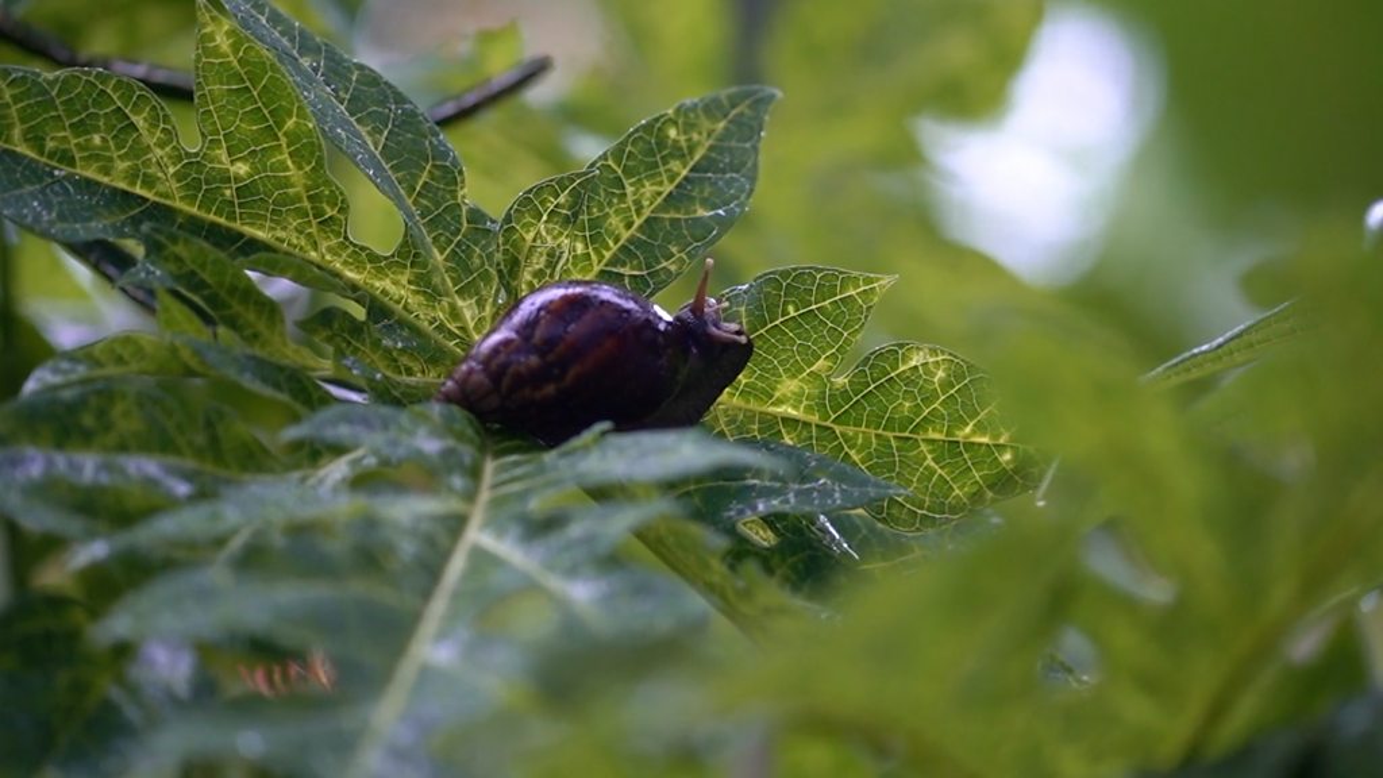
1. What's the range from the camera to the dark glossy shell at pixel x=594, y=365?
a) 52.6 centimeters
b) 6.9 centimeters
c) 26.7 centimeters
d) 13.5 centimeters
a
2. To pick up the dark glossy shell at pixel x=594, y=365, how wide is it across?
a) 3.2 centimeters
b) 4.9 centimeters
a
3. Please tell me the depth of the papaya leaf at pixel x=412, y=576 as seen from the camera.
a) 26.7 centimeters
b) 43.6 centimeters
b
